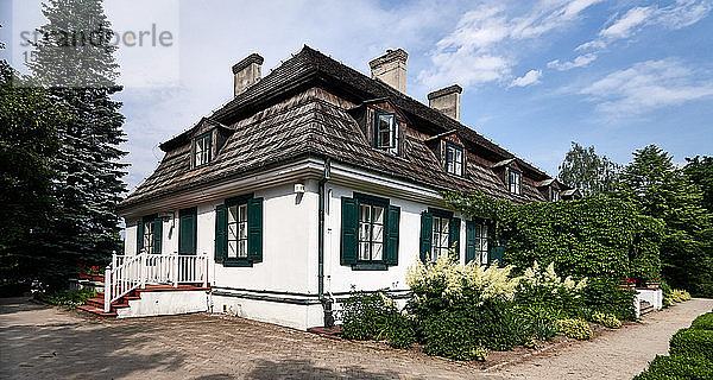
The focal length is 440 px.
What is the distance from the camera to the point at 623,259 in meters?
13.1

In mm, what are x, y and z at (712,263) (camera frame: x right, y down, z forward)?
(20363, 4181, 25406)

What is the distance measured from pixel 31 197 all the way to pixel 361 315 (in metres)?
11.6

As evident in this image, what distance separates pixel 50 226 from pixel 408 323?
16.9m

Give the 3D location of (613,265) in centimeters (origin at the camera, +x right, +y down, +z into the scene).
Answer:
(760, 223, 1312)

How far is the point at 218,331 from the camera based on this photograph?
30.2 ft

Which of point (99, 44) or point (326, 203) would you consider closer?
point (326, 203)

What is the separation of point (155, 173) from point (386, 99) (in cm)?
1038

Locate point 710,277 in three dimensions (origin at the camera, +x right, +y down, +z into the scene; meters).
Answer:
(20.24, 5.00, 25.42)

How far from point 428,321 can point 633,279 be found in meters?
14.4

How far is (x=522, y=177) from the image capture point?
20.7m

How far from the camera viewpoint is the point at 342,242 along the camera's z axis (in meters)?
10.4

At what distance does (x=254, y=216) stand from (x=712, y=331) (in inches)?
353

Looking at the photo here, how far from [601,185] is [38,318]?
4721 centimetres

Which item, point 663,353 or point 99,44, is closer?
point 663,353

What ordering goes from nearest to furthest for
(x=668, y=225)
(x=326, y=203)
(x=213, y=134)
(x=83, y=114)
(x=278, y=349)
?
(x=278, y=349) < (x=326, y=203) < (x=213, y=134) < (x=83, y=114) < (x=668, y=225)

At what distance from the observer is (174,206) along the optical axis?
14227 mm

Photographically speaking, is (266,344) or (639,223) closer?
(266,344)

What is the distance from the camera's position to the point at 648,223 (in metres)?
14.5

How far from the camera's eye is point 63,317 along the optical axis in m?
11.3

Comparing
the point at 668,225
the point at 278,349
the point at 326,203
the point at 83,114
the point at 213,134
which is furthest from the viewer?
the point at 668,225

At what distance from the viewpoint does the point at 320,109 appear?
11078 mm

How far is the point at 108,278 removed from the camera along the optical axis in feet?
36.3
